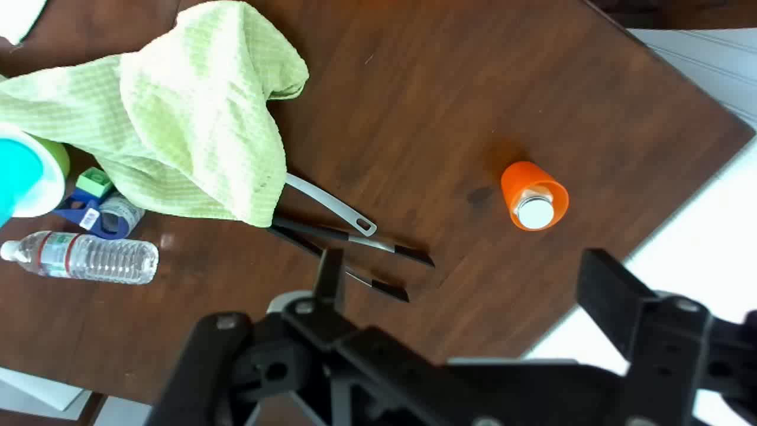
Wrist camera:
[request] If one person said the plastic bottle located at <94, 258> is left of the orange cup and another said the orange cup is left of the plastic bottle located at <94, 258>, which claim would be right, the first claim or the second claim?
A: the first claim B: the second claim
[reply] A
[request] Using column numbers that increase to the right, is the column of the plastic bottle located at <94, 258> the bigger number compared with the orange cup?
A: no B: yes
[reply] A
